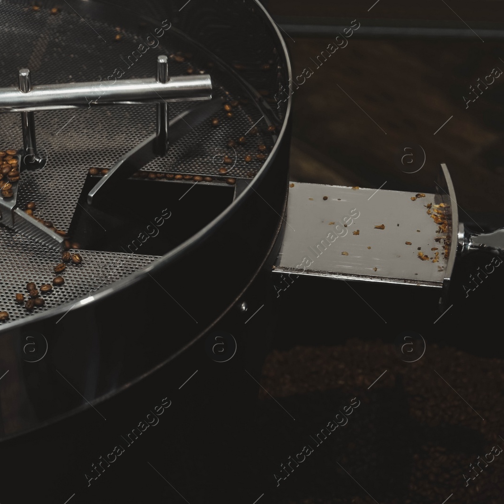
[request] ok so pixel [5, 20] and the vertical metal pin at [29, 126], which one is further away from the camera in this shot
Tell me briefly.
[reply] The farther one is pixel [5, 20].
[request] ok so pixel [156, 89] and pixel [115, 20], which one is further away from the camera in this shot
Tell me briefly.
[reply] The farther one is pixel [115, 20].
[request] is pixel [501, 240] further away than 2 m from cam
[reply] no
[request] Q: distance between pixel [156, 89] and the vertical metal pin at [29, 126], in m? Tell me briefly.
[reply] I get 0.114 m.
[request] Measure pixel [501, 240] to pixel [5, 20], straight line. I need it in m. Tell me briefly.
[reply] approx 0.531 m
